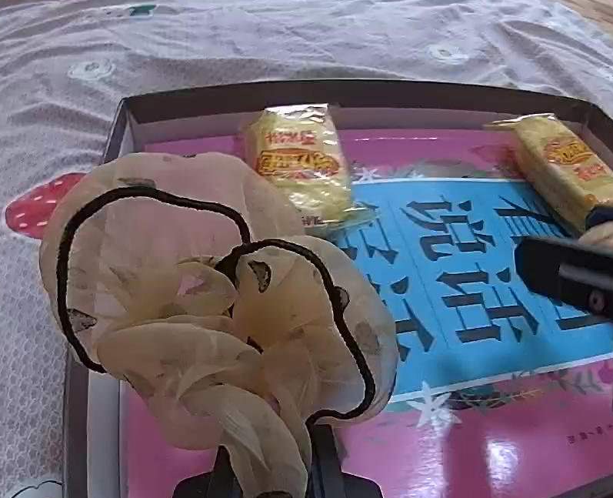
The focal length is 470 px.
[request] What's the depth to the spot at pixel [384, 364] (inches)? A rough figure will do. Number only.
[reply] 5
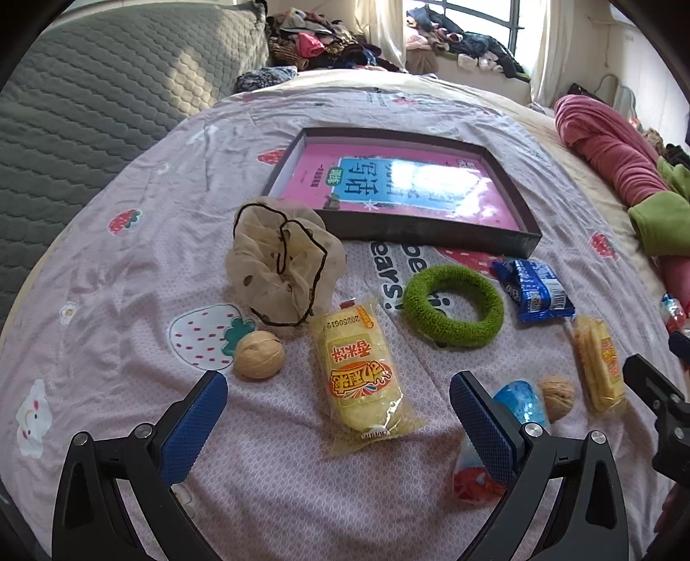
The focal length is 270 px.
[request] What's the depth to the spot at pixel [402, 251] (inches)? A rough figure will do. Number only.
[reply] 10
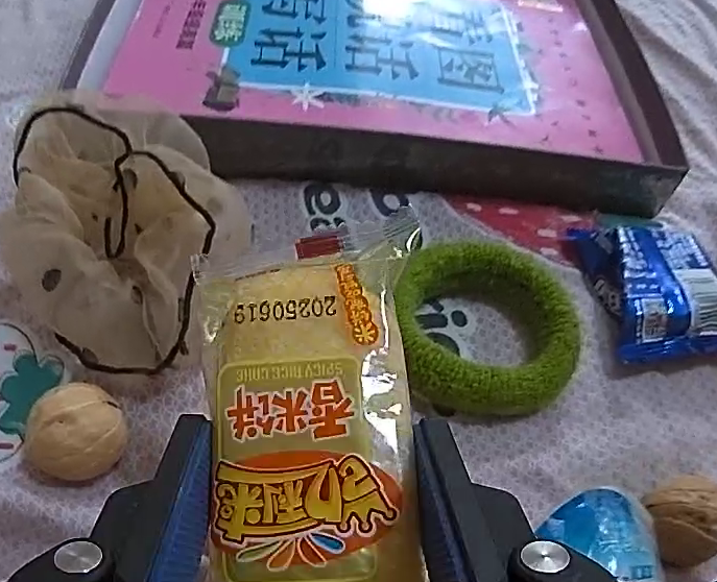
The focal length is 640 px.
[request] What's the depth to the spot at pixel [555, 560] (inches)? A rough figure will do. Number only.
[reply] 3
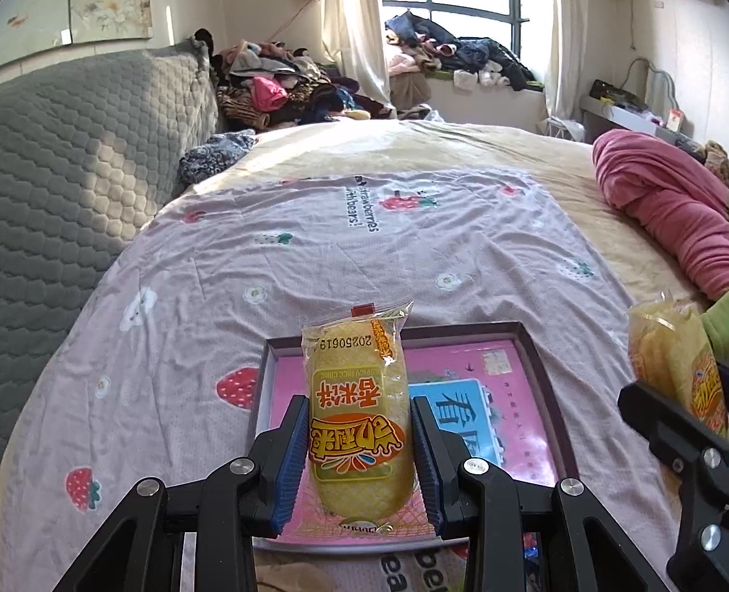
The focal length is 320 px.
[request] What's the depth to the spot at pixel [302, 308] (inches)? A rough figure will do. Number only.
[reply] 17
